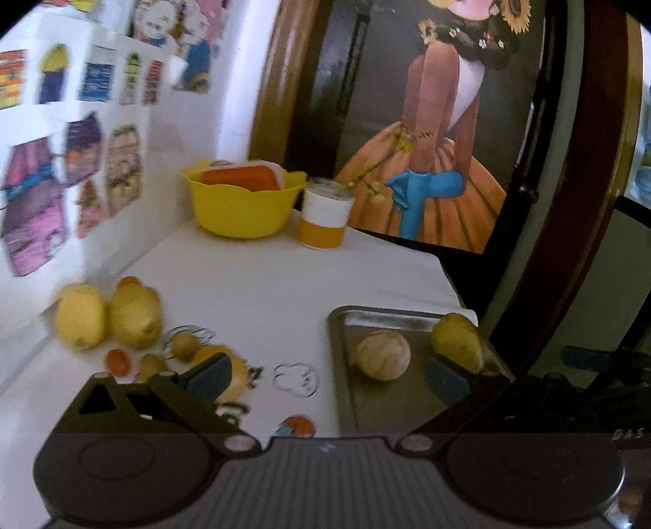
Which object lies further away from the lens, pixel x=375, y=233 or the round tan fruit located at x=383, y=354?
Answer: Pixel x=375, y=233 is further.
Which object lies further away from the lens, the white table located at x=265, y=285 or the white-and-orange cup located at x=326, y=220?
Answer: The white-and-orange cup is further.
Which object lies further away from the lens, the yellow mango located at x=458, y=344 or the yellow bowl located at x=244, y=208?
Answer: The yellow bowl is further.
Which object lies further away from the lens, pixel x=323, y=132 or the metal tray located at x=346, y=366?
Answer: Pixel x=323, y=132 is further.
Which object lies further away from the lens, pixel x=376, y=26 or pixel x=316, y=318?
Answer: Pixel x=376, y=26 is further.
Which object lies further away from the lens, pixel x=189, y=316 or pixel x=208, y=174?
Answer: Pixel x=208, y=174 is further.
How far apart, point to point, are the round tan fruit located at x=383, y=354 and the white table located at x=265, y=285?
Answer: It comes to 7.3 inches.
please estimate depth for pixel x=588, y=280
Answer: It's roughly 23.7 inches from the lens.
